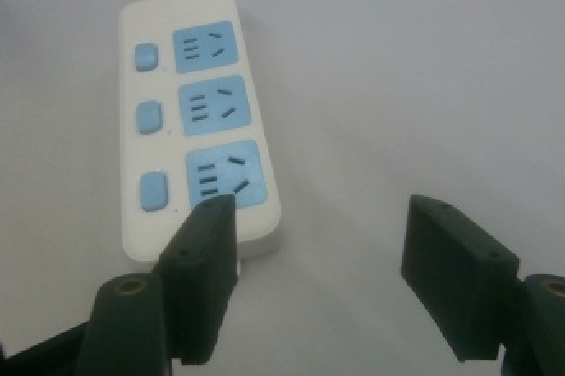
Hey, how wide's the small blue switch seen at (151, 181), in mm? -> Somewhere near 12 mm.
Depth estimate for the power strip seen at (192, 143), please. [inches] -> Roughly 6.8 in from the viewpoint.
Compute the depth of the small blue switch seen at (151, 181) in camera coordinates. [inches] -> 6.4 in.
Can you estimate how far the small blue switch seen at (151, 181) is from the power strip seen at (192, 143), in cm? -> Best guess: 2.6 cm.
